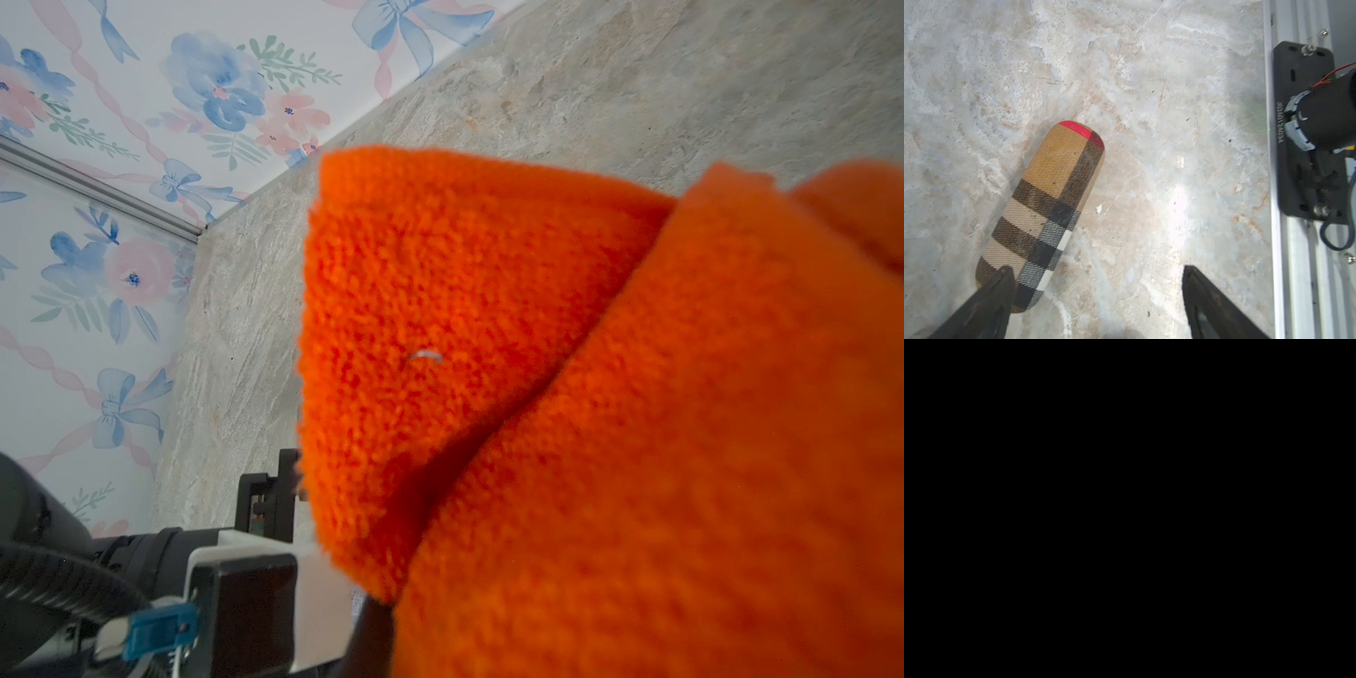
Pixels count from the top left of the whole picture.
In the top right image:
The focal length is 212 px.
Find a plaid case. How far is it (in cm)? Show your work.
Position in the image: (1051, 196)
Edge pixels: (1009, 200), (1072, 231)
Size in pixels = sqrt((1072 - 1009)^2 + (231 - 200)^2) = 70 px
True size: about 6.0 cm
Depth = focal length * true size / size in pixels = 212 * 6.0 / 70 = 18.2 cm
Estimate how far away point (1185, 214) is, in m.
0.22
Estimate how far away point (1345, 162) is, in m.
0.23
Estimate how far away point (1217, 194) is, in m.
0.23
